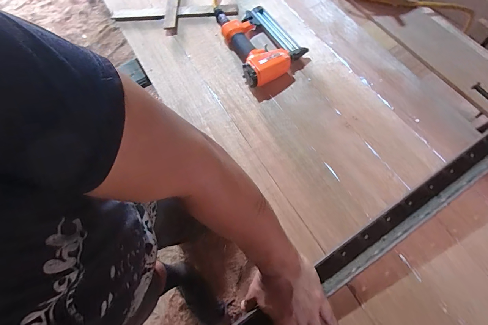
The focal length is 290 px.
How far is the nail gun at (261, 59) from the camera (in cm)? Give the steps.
Edge pixels: (216, 7), (258, 87)
True span ≈ 23.5 cm
Span in pixels = √((258 − 216)² + (87 − 7)²) = 90 px
Depth = focal length × true span ÷ span in pixels = 290 × 23.5 ÷ 90 = 75.7 cm
